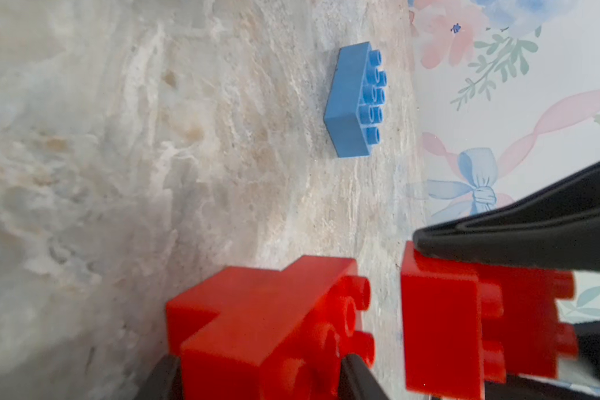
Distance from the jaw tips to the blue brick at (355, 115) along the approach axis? roughly 5.2 inches
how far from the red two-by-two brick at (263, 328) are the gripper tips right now roughly 0.8 inches
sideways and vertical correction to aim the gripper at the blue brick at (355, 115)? right by 2.0 inches, up by 0.4 inches
